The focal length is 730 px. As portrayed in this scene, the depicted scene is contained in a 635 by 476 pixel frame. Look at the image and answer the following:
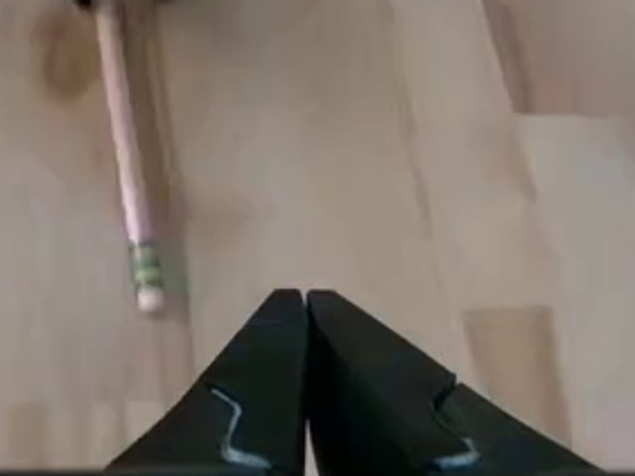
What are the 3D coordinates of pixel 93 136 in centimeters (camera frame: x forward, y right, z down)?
(22.2, -7.0, -3.2)

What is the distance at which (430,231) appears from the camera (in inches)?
9.71

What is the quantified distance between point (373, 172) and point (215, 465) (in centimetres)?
19.5

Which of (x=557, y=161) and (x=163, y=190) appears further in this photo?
(x=557, y=161)

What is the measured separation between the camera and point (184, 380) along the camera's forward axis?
0.675 ft

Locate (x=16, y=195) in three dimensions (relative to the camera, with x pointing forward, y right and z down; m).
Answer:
(0.208, -0.089, -0.013)

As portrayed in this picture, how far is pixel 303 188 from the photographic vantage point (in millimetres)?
238

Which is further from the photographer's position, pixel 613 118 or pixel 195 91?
pixel 613 118

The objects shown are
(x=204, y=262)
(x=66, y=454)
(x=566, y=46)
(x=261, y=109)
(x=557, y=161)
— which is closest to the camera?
(x=66, y=454)

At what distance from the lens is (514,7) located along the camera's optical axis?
293mm

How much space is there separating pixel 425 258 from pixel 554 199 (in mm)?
58

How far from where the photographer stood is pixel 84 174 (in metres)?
0.217

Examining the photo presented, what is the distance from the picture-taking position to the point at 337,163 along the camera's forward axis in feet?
0.802

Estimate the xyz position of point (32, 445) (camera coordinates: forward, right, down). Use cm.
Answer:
(18.8, -7.5, 5.4)

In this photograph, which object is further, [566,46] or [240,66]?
[566,46]

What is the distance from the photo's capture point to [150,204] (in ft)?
0.722

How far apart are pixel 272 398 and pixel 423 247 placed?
0.579 feet

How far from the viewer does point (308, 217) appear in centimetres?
23.5

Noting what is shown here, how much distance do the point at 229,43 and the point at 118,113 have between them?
0.048m

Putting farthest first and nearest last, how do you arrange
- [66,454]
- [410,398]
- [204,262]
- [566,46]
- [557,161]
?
[566,46]
[557,161]
[204,262]
[66,454]
[410,398]

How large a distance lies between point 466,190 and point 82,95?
132 mm

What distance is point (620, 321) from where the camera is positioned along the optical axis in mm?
256

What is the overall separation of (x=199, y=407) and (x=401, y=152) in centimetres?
19.4
